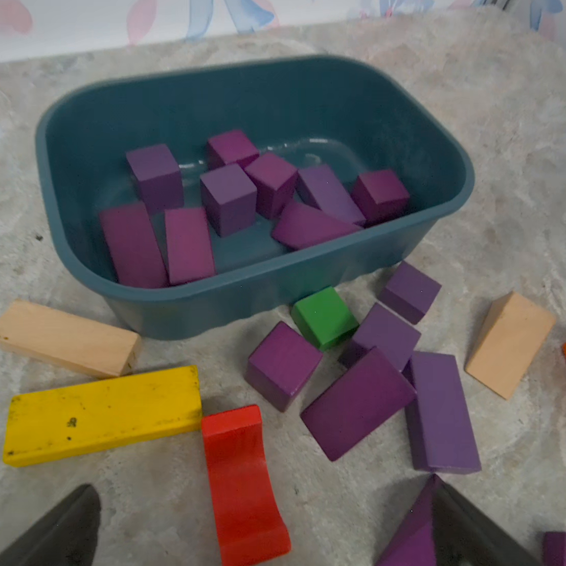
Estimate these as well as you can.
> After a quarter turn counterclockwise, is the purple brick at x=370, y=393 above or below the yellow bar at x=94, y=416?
above
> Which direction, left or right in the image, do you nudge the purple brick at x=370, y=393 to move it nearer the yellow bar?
left
